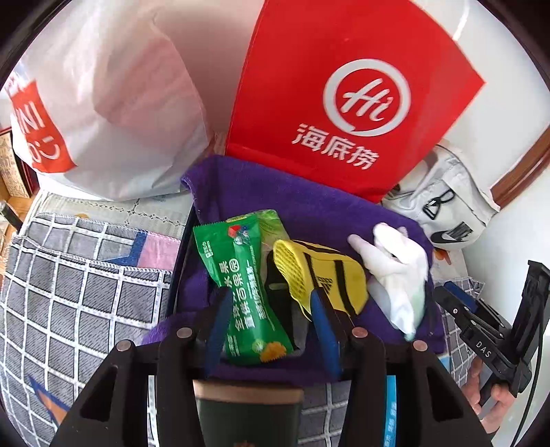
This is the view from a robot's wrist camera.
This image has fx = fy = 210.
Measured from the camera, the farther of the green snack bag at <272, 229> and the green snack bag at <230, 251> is the green snack bag at <272, 229>.
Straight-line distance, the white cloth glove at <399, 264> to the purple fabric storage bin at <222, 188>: 20.2 cm.
